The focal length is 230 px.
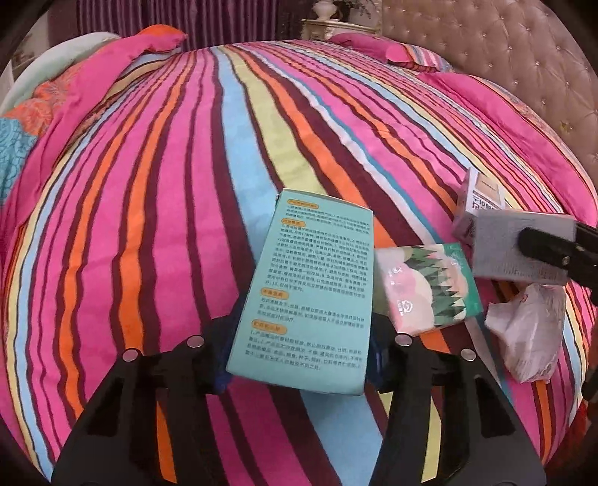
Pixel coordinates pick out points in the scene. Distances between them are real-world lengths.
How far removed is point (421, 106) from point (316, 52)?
482 millimetres

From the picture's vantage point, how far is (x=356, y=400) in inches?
3.77

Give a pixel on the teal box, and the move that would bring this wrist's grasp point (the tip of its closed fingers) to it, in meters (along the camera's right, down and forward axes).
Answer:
[310,292], offset (0.005, -0.017, -0.050)

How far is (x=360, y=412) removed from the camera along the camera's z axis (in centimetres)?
9.2

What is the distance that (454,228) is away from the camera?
157 millimetres

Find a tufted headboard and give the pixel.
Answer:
(496, 55)

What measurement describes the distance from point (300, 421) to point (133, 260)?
0.470 feet

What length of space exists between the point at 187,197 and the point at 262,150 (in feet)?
0.265

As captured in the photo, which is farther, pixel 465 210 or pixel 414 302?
pixel 465 210

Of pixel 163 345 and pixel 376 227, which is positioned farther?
pixel 376 227

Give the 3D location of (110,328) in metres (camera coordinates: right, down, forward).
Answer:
(-0.118, 0.053, 0.101)

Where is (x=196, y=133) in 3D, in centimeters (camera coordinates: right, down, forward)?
(-11.0, -11.9, 21.1)

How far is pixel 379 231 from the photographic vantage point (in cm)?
15.4

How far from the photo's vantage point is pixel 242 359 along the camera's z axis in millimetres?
66

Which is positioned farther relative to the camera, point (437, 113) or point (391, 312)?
point (437, 113)

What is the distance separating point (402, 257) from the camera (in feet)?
0.388

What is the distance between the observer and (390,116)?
0.893ft

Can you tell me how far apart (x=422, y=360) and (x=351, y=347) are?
0.026 meters

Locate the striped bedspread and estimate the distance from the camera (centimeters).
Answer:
[156,209], 15.2 centimeters

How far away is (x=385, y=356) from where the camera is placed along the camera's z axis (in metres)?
0.071
